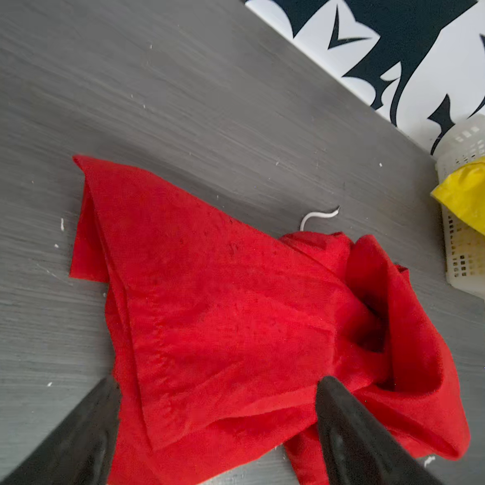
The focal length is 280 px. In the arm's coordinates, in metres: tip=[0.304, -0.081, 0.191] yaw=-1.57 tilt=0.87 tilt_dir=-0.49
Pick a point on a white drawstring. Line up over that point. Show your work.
White drawstring: pixel (316, 213)
Spot straight below the gripper: (124, 356)
Offset right in the image ≈ 0.268 m
Offset up in the image ≈ 0.164 m
Image right, in the arm's axes = (cos(yaw), sin(yaw)) = (cos(-1.57), sin(-1.57)) = (0.001, -1.000)
Image up, in the arm's axes = (-sin(yaw), cos(yaw)) = (1.000, 0.001)
Move = offset right · image right + offset up · image up = 0.268 · (0.001, -1.000) + 0.164 · (1.000, 0.001) = (0.164, -0.268) m
Target = tip + move = (0.304, -0.081) + (0.164, -0.268) = (0.468, -0.349) m
Distance to move = √(0.164² + (-0.268)²) = 0.314 m
Lined up to begin with (within 0.02 m)? 0.314 ≥ 0.02, so no
